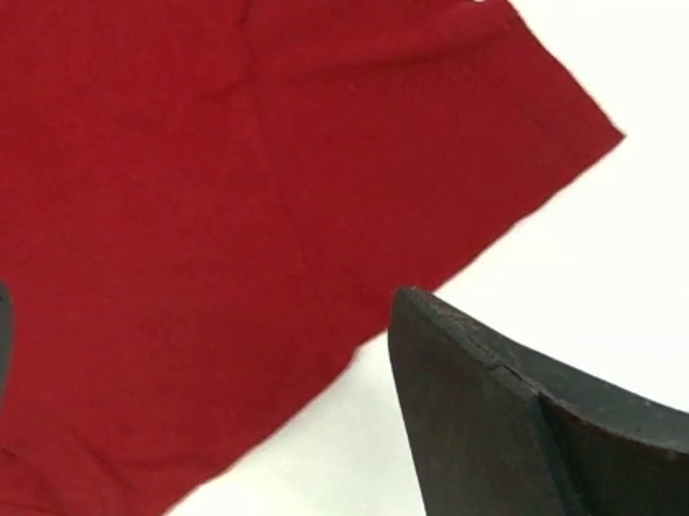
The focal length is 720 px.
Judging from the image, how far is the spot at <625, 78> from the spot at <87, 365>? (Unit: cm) 31.6 cm
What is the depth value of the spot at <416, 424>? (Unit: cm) 13.8 cm
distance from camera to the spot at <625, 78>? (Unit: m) 0.395 m
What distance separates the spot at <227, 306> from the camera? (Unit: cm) 36.5 cm
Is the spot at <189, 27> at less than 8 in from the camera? nope
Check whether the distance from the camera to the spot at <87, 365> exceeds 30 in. nope
